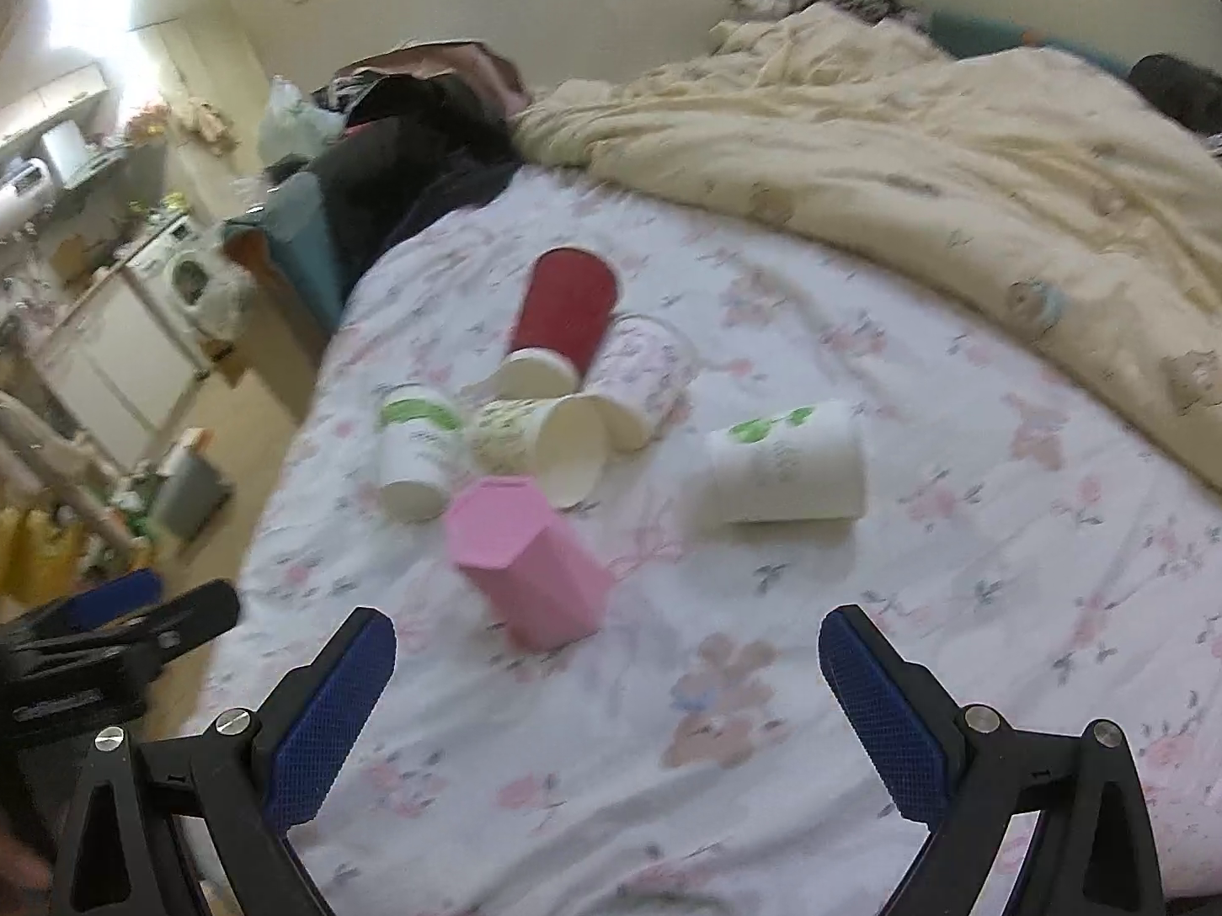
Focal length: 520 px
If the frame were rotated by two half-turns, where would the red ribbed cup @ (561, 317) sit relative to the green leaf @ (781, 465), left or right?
left
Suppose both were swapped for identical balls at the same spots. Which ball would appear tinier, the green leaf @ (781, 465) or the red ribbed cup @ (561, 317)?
the red ribbed cup
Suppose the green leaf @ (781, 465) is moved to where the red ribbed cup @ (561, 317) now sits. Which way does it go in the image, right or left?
left
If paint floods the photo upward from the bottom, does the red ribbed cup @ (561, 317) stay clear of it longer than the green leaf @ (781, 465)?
yes
